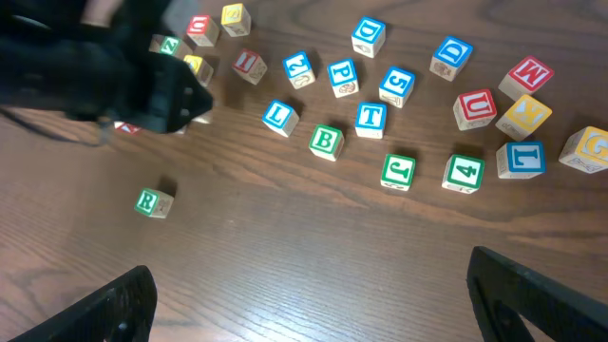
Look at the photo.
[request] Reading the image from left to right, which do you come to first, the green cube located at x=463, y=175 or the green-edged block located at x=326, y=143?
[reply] the green-edged block
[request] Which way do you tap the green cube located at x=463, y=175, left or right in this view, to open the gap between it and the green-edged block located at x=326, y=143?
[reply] right
